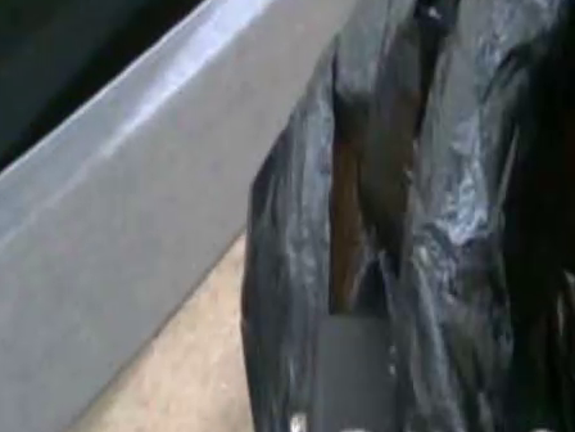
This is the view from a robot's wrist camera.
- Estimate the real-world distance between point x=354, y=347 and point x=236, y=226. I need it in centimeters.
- about 55.2 centimeters
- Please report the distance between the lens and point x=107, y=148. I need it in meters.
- about 0.519 meters
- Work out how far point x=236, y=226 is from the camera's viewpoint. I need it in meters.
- about 0.662 meters
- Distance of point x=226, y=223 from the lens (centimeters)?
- about 65.1 centimeters
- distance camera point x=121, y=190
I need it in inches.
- about 21.1 inches
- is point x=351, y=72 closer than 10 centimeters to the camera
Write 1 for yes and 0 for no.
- 0
